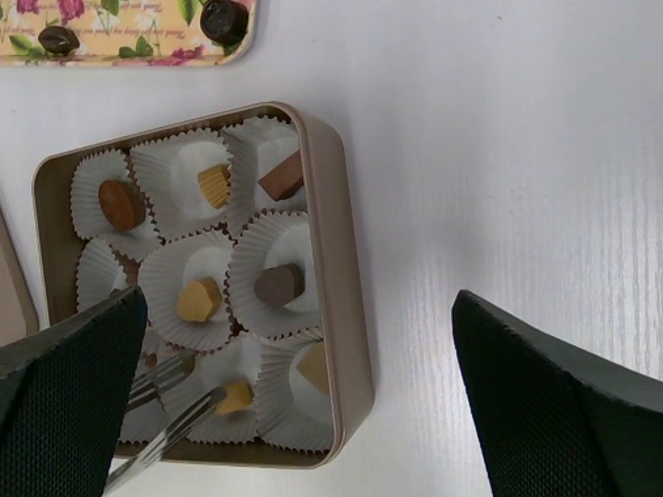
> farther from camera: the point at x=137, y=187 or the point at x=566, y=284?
the point at x=137, y=187
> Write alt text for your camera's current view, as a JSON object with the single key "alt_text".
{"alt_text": "Overhead view of a box of assorted chocolates in white paper cups on a white table, with metal tongs or utensils reaching in and dark gripper fingers in the foreground."}
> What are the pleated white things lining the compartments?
Paper candy cups
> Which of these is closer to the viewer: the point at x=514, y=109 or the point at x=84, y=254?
the point at x=514, y=109
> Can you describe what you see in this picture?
A tan box of brown and yellowish chocolates in white paper cups sits on a white table near a floral tray, with metal utensil ends over the box and two dark gripper fingers in the foreground.
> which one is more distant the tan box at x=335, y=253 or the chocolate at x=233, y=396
the chocolate
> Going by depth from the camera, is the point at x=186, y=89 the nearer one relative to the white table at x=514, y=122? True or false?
false
